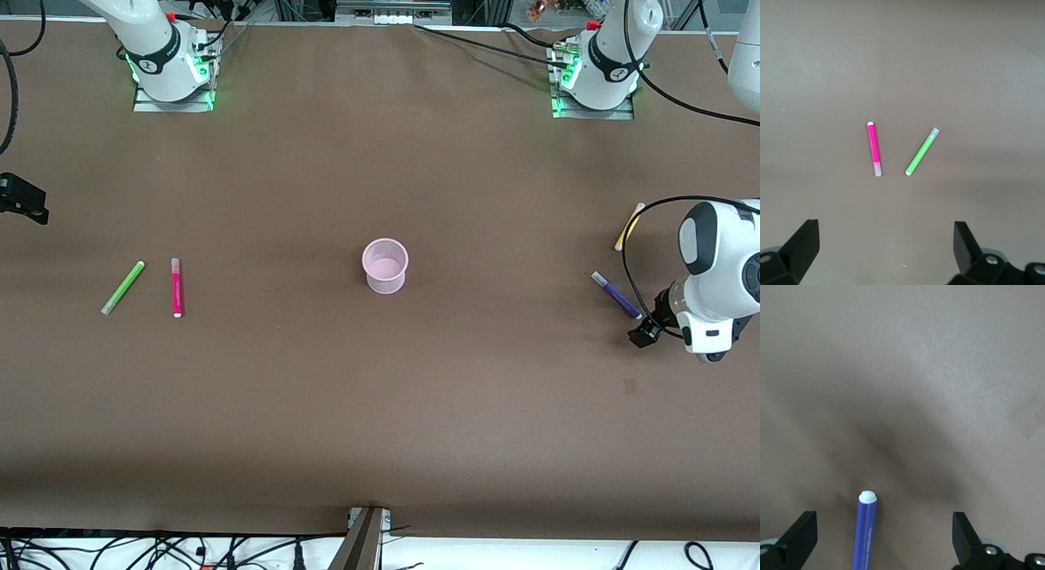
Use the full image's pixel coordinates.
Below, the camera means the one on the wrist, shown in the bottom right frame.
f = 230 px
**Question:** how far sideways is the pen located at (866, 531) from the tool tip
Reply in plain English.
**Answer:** Estimate: 0.7 inches left.

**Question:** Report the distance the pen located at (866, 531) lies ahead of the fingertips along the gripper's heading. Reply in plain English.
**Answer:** Around 1.0 inches forward.

